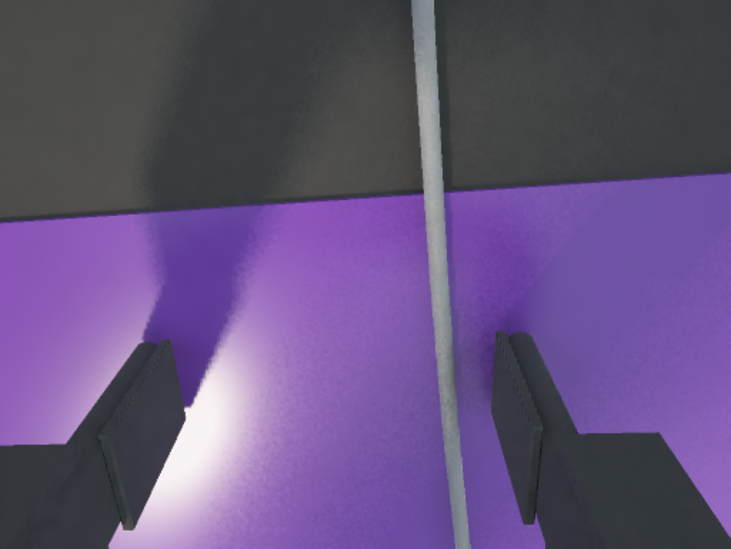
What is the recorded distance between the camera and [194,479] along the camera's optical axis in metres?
0.16

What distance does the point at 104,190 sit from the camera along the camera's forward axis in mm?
124

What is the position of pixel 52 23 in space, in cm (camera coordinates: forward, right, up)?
(11.1, -5.8, 4.7)

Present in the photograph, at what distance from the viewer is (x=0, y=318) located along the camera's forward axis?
13.6 cm

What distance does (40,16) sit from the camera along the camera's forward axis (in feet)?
0.36

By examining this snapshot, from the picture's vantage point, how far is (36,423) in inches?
5.87

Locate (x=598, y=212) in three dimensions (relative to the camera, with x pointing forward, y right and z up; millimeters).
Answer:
(123, 48, 13)

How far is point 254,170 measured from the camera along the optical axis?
0.12 meters

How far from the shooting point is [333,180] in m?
0.12

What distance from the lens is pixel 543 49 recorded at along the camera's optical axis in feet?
0.36

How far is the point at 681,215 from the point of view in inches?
4.82
